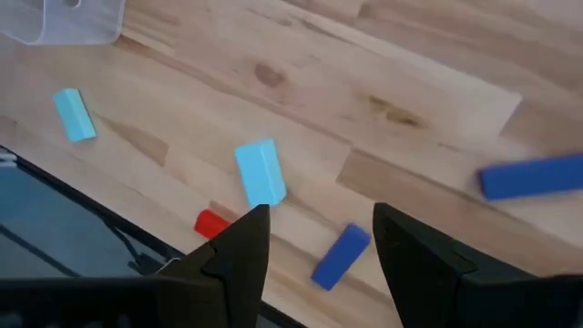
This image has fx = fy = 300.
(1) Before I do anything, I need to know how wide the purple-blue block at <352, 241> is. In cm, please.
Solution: That'd be about 2.6cm.
